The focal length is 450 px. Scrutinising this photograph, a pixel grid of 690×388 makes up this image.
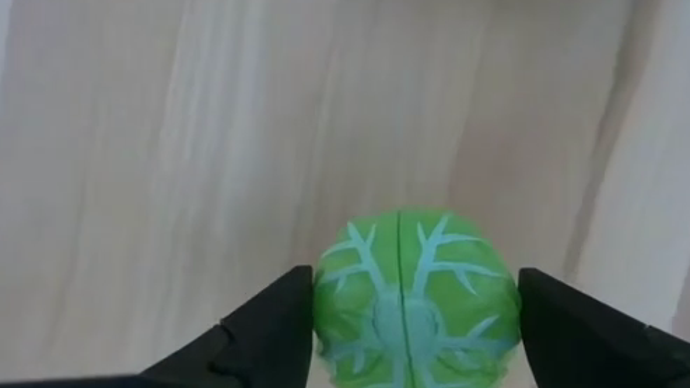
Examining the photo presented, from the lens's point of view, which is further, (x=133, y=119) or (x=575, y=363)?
(x=133, y=119)

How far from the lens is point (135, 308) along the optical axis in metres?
0.146

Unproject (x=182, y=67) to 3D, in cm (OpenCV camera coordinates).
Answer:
(-4.9, -3.8, 14.4)

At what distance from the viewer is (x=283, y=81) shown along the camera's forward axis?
146 millimetres

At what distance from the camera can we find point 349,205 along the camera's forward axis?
147 millimetres

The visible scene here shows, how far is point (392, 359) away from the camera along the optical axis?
8.5cm

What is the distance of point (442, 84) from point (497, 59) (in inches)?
0.80

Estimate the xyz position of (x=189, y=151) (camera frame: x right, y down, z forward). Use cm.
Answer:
(-4.7, -1.3, 14.4)

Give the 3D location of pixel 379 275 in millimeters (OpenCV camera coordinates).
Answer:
(7, 16, 87)

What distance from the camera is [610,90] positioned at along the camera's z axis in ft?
0.487

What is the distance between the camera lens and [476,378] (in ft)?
0.286

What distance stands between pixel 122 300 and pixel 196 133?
0.057m

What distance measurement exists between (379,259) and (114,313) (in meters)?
0.100

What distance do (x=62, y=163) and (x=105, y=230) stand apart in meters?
0.024

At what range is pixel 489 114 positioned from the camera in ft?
0.487

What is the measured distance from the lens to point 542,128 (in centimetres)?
14.9

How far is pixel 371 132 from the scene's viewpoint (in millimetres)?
147

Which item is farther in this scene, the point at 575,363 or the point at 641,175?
the point at 641,175

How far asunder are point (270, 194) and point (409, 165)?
45 millimetres

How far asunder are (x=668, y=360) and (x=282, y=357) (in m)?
0.058
